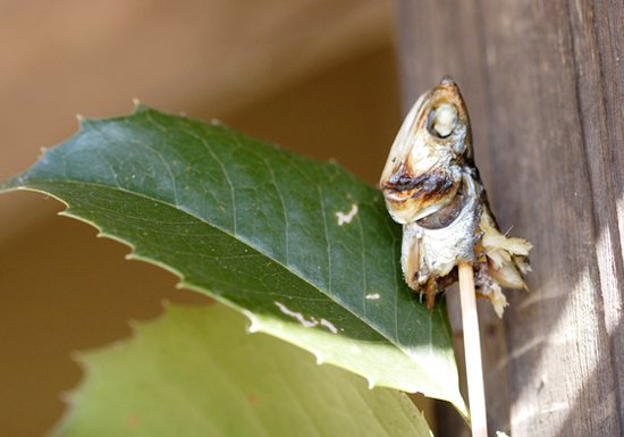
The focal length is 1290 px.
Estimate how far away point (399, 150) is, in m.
0.227
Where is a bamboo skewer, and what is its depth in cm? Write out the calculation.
Position in the image: (473, 352)
Edges: (464, 261), (480, 436)
Size in the image = √((480 - 464)² + (436 - 261)²) = 176 px
Real size ≈ 3.0 cm
Distance = focal length · real size / size in the image = 1290 · 3.0 / 176 = 22.0 cm
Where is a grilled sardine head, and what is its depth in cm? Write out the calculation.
Position in the image: (428, 154)
Edges: (402, 223), (454, 82)
Size in the image = √((454 - 402)² + (223 - 82)²) = 150 px
Real size ≈ 2.6 cm
Distance = focal length · real size / size in the image = 1290 · 2.6 / 150 = 22.4 cm
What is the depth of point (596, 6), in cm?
22.0
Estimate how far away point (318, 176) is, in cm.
25.8
